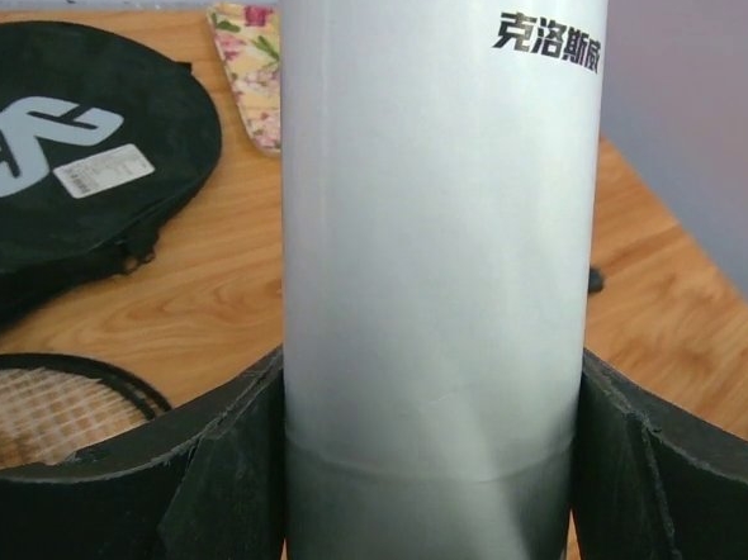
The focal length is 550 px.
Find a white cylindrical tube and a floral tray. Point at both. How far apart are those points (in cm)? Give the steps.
White cylindrical tube: at (445, 66), depth ≈ 8.0 cm
Floral tray: at (244, 24), depth ≈ 58.9 cm
Gap across the image ≈ 32.7 cm
Depth gap = 58.9 − 8.0 = 50.9 cm
Straight-line distance = √(gap across the image² + depth gap²) = √(32.7² + 50.9²) = 60.5 cm
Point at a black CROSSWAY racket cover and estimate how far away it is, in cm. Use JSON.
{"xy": [57, 123], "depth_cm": 42.5}
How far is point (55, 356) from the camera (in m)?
0.339
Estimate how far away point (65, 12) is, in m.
0.508
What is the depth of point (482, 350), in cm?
8.8
